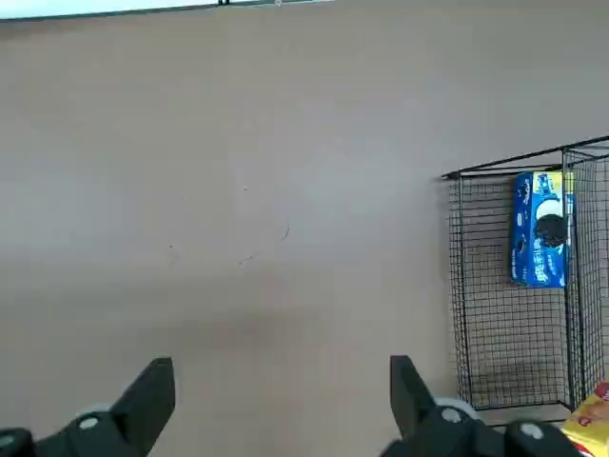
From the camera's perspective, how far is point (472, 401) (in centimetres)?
61.4

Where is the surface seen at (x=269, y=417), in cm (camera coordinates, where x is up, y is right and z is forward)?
(-31.5, -6.1, 61.7)

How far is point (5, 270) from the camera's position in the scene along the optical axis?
0.609 meters

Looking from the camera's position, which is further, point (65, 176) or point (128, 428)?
point (65, 176)

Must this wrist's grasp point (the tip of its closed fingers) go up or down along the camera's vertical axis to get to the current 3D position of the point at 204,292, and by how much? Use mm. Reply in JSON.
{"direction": "down", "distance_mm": 49}

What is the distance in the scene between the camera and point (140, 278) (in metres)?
0.611

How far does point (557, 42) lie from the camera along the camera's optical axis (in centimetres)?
60.6

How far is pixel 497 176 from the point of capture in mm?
609

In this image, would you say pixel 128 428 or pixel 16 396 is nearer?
pixel 128 428

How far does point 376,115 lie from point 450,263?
275 millimetres

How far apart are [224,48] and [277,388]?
0.574m

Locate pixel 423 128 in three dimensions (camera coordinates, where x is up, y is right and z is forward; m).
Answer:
(0.169, 0.195, 0.608)

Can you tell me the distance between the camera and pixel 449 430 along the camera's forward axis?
0.295 feet

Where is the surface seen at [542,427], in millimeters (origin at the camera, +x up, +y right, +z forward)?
(-48, 58, 89)

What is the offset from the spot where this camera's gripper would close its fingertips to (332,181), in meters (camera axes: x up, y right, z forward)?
(0.135, 0.053, 0.454)

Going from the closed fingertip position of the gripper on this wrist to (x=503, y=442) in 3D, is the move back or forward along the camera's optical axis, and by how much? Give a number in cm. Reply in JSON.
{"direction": "back", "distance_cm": 6.2}

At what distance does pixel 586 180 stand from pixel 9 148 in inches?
37.74

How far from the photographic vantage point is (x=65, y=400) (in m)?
0.614

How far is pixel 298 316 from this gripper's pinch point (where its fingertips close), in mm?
467

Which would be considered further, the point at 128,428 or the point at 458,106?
the point at 458,106

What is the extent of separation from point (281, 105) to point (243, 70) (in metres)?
0.084

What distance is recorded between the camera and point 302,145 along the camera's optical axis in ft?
1.994

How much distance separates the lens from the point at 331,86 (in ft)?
1.988

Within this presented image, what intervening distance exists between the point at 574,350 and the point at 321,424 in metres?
0.437

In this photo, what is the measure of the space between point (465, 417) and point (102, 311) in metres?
0.648
